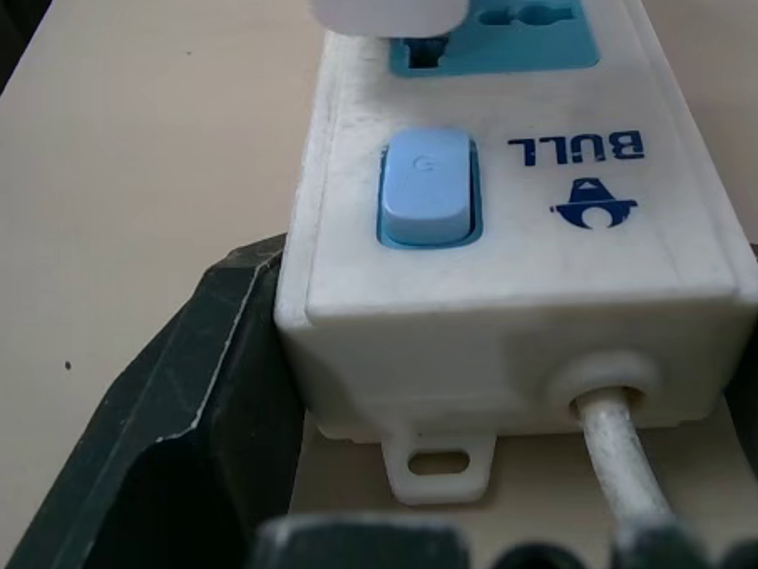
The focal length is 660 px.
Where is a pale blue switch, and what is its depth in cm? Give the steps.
Location: (425, 191)
Edge pixels: (382, 187), (471, 187)
Size in pixels = 471 − 382 = 89 px
True size ≈ 1.0 cm
Depth = focal length × true size / size in pixels = 660 × 1.0 / 89 = 7.4 cm
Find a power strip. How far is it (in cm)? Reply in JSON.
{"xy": [516, 241], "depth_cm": 7.4}
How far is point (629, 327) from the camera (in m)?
0.072
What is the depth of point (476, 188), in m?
0.078
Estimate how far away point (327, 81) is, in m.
0.095
